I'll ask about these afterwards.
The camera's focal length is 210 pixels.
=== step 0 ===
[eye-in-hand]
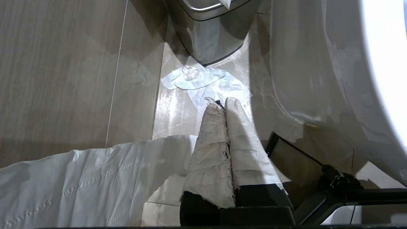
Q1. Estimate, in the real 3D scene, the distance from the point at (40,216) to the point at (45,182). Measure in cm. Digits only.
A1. 1.5

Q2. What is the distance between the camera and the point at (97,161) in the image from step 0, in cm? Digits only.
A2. 14.0

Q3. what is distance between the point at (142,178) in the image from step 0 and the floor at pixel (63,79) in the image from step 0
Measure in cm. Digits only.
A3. 14.5

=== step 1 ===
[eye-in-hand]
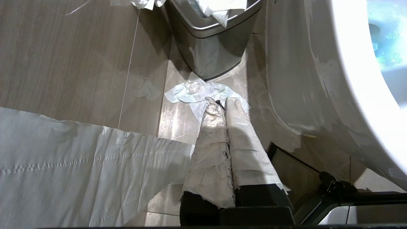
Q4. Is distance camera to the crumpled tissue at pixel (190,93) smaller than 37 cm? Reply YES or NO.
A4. NO

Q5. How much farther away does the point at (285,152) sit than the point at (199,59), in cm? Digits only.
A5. 11.2

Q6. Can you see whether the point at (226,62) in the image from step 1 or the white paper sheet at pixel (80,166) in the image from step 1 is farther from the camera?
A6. point at (226,62) in the image from step 1

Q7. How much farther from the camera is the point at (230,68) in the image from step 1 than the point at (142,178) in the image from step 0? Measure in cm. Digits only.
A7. 41.5

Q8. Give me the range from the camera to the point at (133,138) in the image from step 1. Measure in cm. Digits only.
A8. 20.2

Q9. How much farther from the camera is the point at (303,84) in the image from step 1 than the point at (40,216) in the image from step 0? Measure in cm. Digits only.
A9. 35.7

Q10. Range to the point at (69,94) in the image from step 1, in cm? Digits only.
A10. 25.2

